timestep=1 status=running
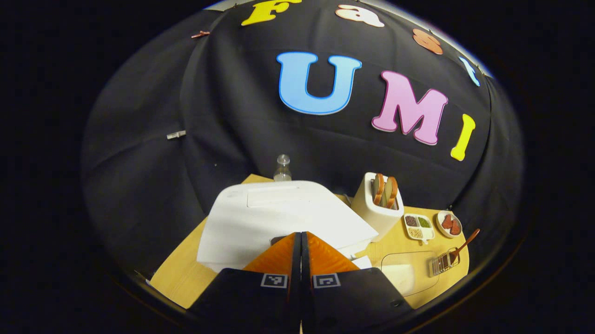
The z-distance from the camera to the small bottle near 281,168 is 47.1 cm.
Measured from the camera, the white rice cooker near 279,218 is 21.3 cm away.
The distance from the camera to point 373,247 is 36.5 cm.
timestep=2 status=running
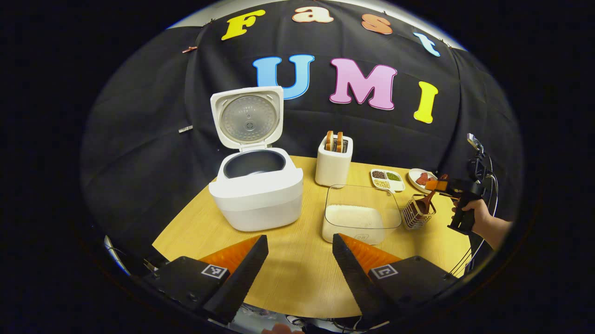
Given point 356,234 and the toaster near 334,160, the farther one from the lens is the toaster near 334,160.
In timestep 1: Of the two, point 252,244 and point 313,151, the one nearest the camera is point 252,244.
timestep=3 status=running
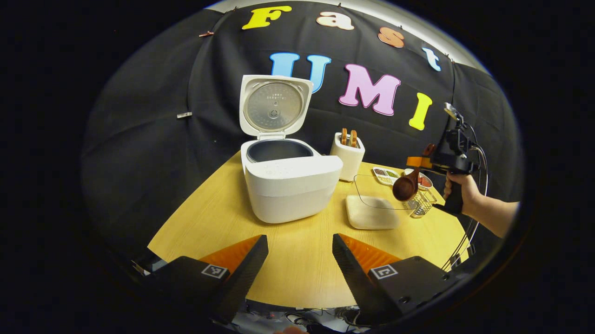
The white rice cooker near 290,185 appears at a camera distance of 29.5 cm.
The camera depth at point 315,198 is 35.2 cm.
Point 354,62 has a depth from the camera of 55.9 cm.
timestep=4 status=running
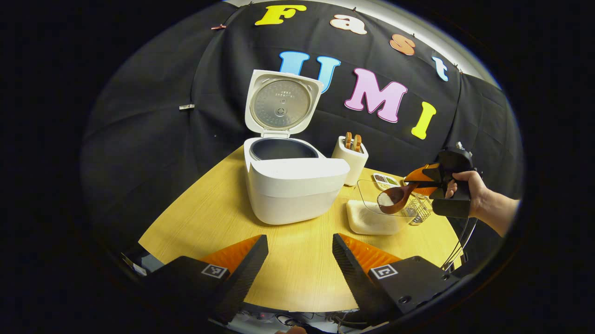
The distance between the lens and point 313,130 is 76.8 cm.
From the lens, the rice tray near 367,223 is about 37.0 cm away.
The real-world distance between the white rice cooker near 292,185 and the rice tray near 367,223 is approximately 26.6 cm.
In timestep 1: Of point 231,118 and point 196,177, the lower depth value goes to point 231,118.
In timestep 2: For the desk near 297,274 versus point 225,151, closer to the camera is the desk near 297,274.
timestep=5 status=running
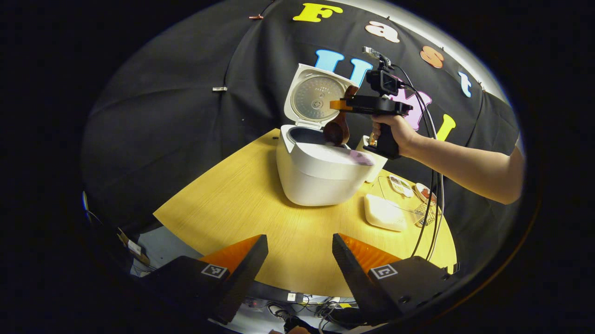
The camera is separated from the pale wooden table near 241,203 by 34.9 cm.
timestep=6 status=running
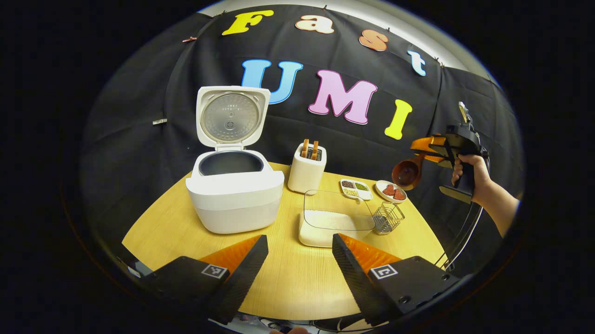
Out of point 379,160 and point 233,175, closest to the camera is point 233,175.
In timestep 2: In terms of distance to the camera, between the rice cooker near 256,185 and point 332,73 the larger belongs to point 332,73.
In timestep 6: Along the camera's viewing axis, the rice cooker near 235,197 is 27.1 cm out.
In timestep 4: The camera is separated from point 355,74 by 59.0 cm.
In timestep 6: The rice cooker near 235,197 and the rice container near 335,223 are 33.1 cm apart.
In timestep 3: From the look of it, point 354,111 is 71.0 cm from the camera.
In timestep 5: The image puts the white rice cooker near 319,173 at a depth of 31.7 cm.
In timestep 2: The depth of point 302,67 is 56.7 cm.
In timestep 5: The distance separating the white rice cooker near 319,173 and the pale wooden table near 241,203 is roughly 21.1 cm.
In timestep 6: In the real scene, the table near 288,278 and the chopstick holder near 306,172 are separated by 39.6 cm, point to point.
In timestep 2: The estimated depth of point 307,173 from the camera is 66.6 cm.
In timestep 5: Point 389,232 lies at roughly 38.1 cm from the camera.
